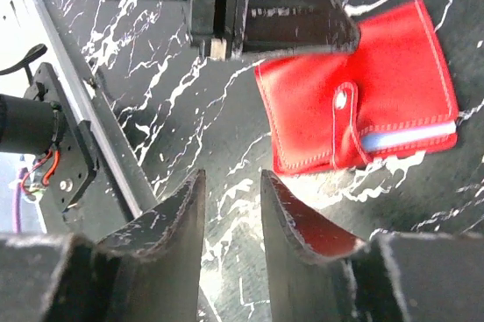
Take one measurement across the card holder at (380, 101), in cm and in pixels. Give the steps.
True size ≈ 10.3 cm
Edges: (266, 106), (447, 71)
Size in pixels = √((447 − 266)² + (106 − 71)²) = 184 px
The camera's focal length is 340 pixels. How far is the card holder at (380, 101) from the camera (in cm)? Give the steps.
Depth = focal length × true size / size in pixels = 340 × 10.3 / 184 = 19.0 cm
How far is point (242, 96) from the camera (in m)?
0.259
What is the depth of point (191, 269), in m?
0.098
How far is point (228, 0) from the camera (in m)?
0.153
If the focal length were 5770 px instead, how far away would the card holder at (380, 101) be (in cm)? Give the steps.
Depth = focal length × true size / size in pixels = 5770 × 10.3 / 184 = 323.0 cm
